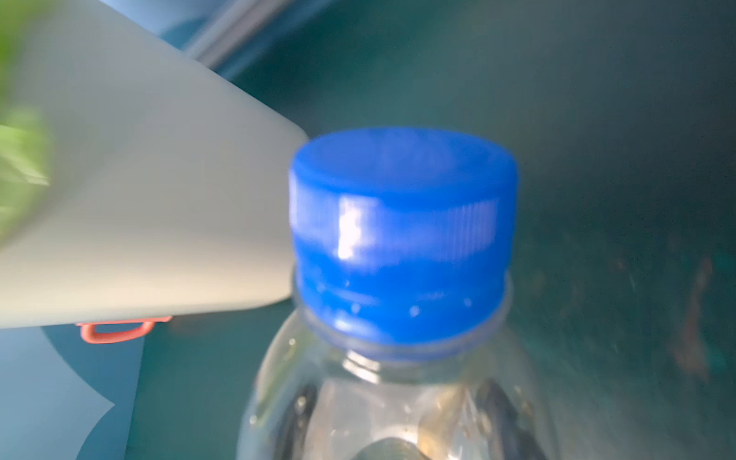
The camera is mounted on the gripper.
Operator: Distance, the point at x=731, y=73 to the point at x=165, y=376 (mm)?
Robot: around 740 mm
Operator: i need the depth for the point at x=731, y=73
[mm]
Robot: around 159 mm
Operator: Distance of the point at x=686, y=304 from the lens (mm)?
Robot: around 160 mm
Operator: If I'm looking through this camera, how far away is the point at x=732, y=331 (mm)?
Robot: around 148 mm
Operator: How far into the scene is the point at x=103, y=285, counting from the camera (mm)?
Robot: around 214 mm
Operator: Tell me how far it is between the point at x=577, y=459 and the point at x=732, y=331. [mm]
Robot: around 103 mm
